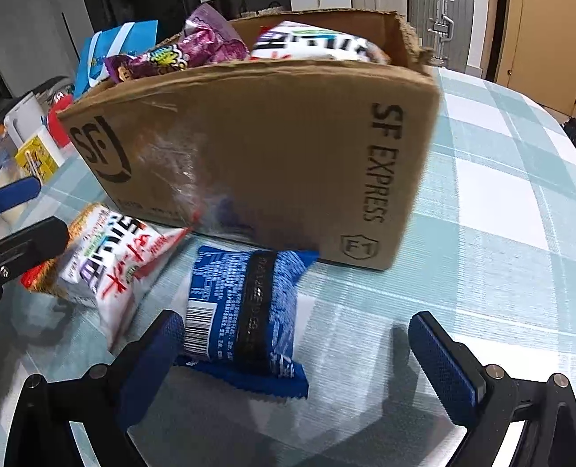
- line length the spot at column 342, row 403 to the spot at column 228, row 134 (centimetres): 13
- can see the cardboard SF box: Yes
